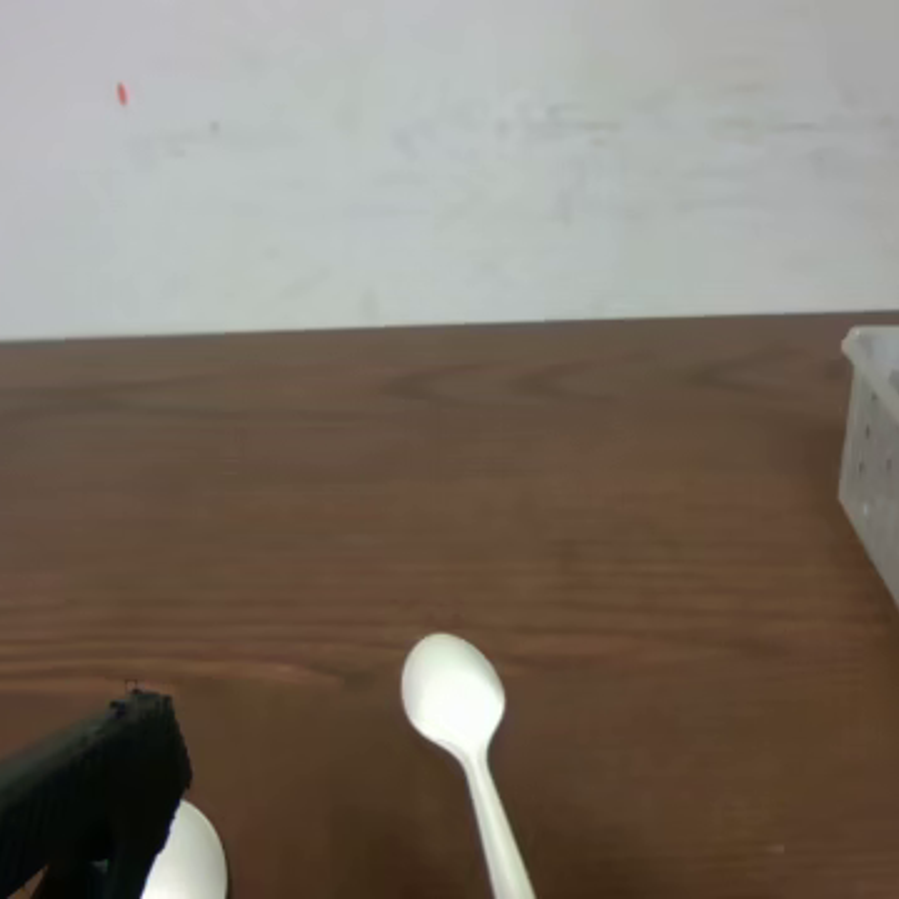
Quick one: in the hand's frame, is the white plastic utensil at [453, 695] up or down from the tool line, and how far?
down by 14.1 cm
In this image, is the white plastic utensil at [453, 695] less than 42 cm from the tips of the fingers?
yes
